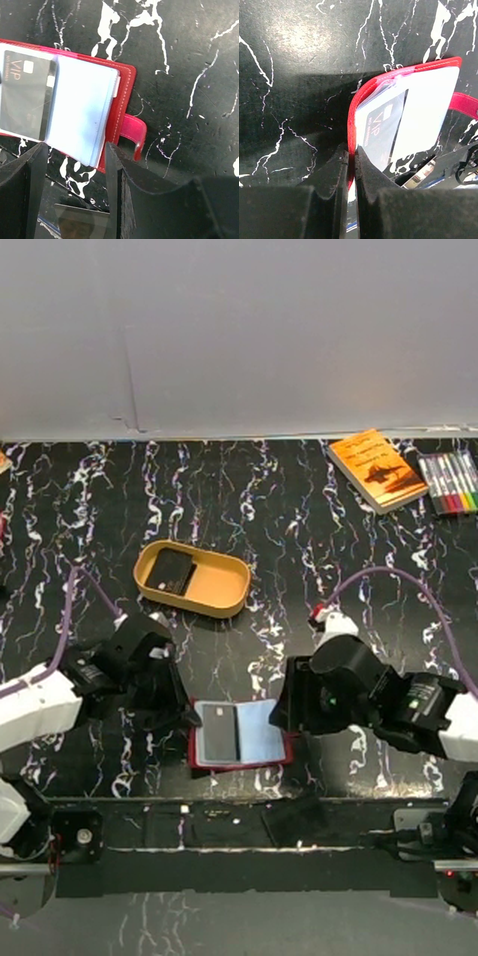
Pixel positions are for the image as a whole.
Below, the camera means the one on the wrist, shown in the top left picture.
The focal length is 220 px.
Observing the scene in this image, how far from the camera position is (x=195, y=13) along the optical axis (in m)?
0.17

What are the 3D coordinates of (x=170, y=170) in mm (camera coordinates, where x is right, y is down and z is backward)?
(44, 45, -198)

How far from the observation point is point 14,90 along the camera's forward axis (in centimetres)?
20.2

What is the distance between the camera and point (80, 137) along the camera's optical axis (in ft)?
0.67

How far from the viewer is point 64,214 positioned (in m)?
0.25

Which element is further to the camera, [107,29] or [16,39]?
[16,39]

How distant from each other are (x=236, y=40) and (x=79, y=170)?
0.592 feet

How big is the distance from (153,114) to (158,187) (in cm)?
12.3

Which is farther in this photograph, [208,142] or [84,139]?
[84,139]

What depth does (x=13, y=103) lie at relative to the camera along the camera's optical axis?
0.21 metres

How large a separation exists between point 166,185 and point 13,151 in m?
0.24

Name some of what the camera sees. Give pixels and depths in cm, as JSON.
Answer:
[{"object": "dark glossy credit card", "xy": [81, 221], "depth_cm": 24.3}, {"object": "card holder", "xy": [123, 99], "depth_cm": 19.0}]

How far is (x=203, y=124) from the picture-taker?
0.18 meters

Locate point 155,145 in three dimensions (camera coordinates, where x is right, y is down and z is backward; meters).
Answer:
(0.031, 0.023, -0.198)

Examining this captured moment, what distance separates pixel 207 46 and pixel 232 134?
69mm

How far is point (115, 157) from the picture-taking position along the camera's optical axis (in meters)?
0.11

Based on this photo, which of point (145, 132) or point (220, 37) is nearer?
point (220, 37)

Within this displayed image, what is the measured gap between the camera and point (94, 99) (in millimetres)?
193
